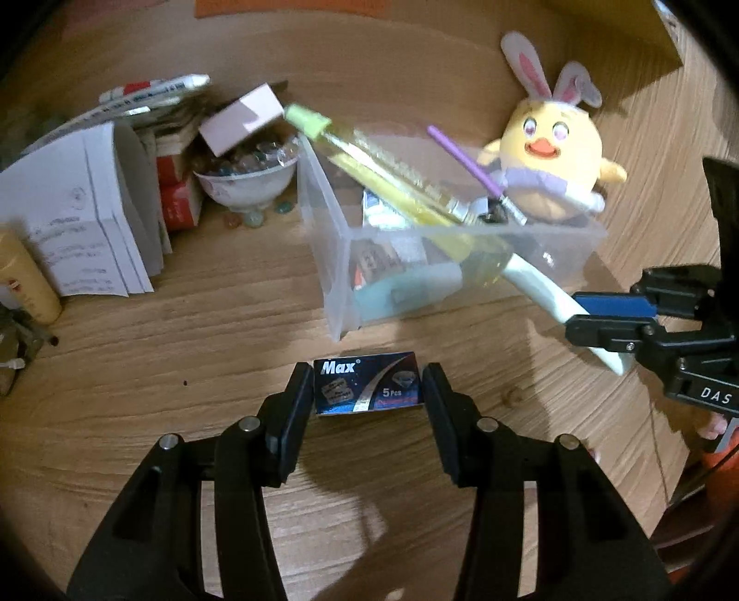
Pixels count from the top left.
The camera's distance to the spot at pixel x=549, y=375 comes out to 17 cm.
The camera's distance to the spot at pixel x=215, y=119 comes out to 18 cm.
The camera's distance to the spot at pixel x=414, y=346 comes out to 18 cm.
